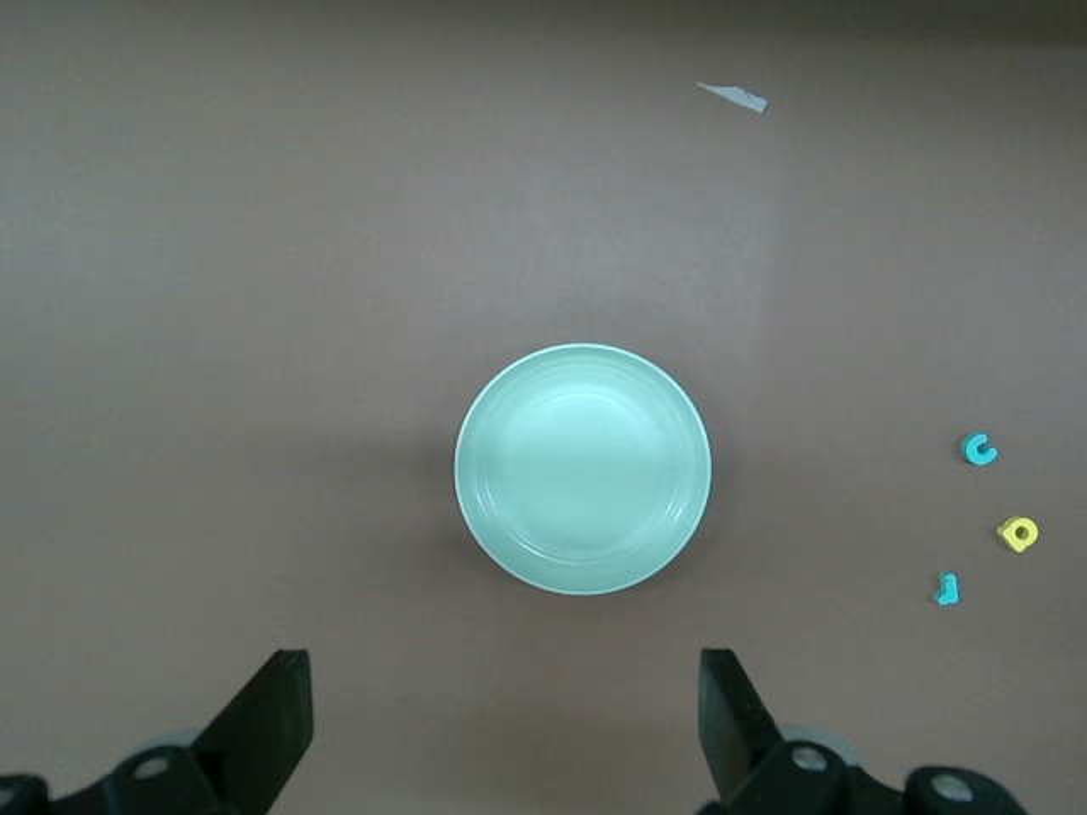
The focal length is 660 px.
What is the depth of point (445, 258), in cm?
51.9
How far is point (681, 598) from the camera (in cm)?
54.6
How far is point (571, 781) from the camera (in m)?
0.565
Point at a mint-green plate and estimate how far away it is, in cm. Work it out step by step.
Position in the image: (583, 449)
Opposite edges: (456, 469), (710, 469)
Span in pixels = 710 − 456 = 254 px
Real span ≈ 19.8 cm
Distance = focal length × real span / span in pixels = 660 × 19.8 / 254 = 51.4 cm
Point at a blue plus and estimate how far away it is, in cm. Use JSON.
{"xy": [979, 457], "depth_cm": 52.4}
